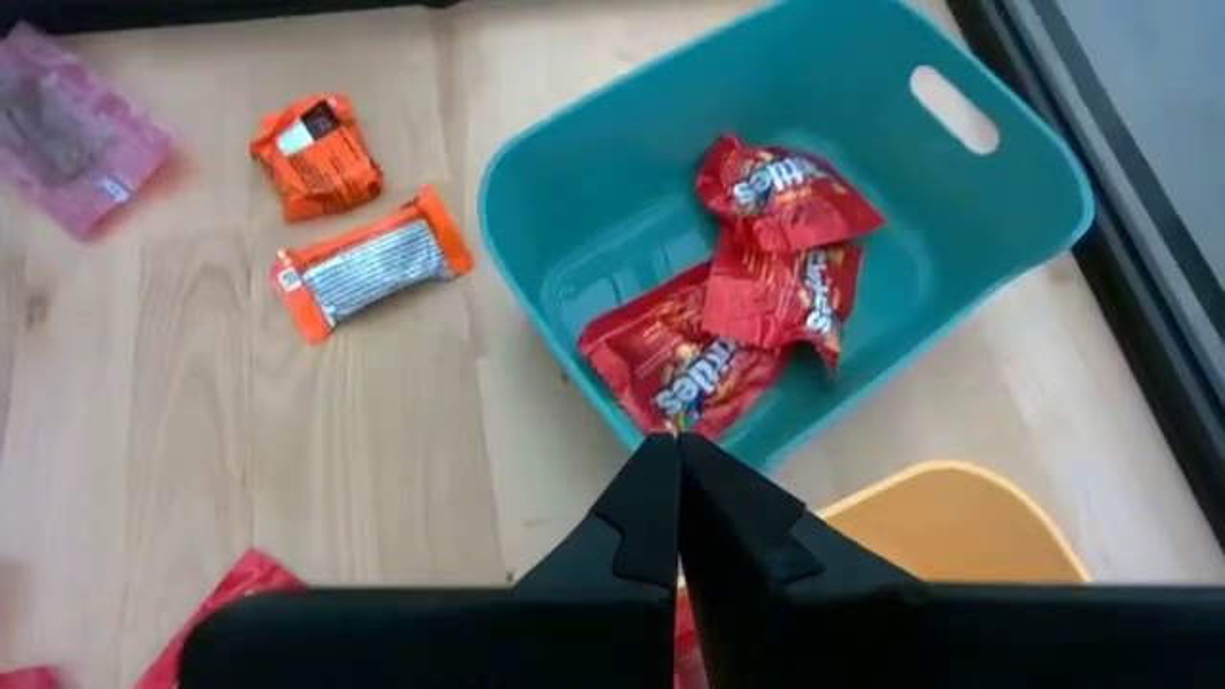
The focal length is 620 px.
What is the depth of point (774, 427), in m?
0.258
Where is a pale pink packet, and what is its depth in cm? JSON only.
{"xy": [83, 144], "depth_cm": 28.7}
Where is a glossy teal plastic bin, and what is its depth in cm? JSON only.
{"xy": [793, 79], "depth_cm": 28.9}
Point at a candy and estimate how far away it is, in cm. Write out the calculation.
Pixel: (686, 376)
Endpoints: (636, 300), (735, 420)
Span in pixels = sqrt((735 - 636)^2 + (420 - 300)^2) = 156 px
Actual span ≈ 6.5 cm
Distance from the camera = focal length * actual span / span in pixels = 620 * 6.5 / 156 = 25.8 cm
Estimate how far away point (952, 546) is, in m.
0.221
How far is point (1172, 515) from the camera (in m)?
0.269
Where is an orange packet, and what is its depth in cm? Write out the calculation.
Pixel: (309, 146)
Endpoints: (272, 177), (360, 138)
Span in pixels = sqrt((360 - 272)^2 + (177 - 138)^2) = 96 px
Actual span ≈ 4.3 cm
Distance from the camera = focal length * actual span / span in pixels = 620 * 4.3 / 96 = 27.8 cm
